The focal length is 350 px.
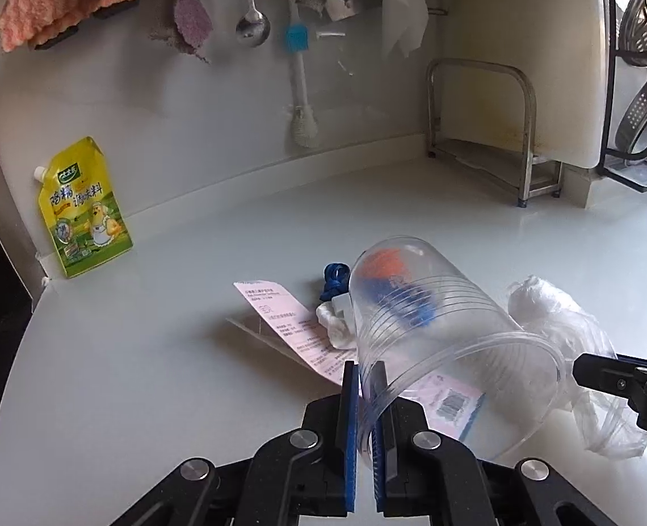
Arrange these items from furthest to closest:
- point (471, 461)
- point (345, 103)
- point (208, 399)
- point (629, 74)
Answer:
point (345, 103) → point (629, 74) → point (208, 399) → point (471, 461)

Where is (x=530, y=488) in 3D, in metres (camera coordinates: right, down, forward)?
(0.041, 0.046, 0.051)

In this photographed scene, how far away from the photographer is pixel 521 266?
0.286 m

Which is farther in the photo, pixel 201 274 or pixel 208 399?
pixel 201 274

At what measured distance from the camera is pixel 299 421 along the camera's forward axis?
20.4 cm

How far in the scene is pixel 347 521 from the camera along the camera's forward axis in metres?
0.146

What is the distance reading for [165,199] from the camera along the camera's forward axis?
46.6 centimetres

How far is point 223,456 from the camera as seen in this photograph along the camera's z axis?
188mm

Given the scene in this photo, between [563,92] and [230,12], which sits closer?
[563,92]

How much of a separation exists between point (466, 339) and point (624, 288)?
0.283m

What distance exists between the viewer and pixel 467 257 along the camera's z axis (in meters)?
0.311

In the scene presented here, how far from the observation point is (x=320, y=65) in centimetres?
43.5

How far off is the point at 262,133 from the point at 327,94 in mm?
108

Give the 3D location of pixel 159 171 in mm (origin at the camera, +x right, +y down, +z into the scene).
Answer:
(-234, -130, 445)

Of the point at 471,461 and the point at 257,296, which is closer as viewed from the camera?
the point at 471,461

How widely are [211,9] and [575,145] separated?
465 millimetres

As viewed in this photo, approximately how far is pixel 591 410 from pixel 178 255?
433 mm

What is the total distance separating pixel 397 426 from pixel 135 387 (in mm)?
249

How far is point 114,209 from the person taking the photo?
0.428m

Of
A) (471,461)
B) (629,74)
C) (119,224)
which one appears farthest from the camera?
(119,224)

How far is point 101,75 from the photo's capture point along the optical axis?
0.349 m

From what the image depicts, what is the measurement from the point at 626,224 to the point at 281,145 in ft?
1.596

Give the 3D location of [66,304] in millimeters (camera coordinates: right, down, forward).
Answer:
(-348, 48, 372)
